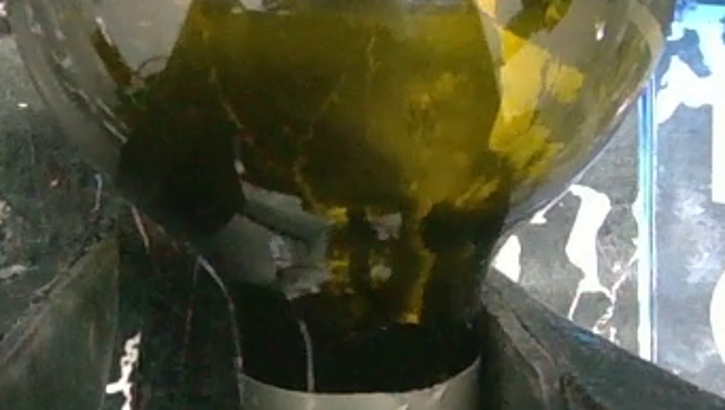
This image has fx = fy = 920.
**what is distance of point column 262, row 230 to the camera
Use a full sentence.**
Relative to the camera, point column 262, row 230 sits at a depth of 8.9 centimetres.

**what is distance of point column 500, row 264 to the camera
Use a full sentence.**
Relative to the camera, point column 500, row 264 sits at a depth of 16.7 centimetres.

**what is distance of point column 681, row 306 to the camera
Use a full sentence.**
Relative to the camera, point column 681, row 306 sits at a depth of 12.9 centimetres.

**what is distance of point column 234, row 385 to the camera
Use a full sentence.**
Relative to the camera, point column 234, row 385 sits at a depth of 15.9 centimetres.

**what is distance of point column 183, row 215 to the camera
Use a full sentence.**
Relative to the camera, point column 183, row 215 sits at a depth of 9.3 centimetres.

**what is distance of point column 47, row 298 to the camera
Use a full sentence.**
Relative to the camera, point column 47, row 298 sits at a depth of 11.2 centimetres.

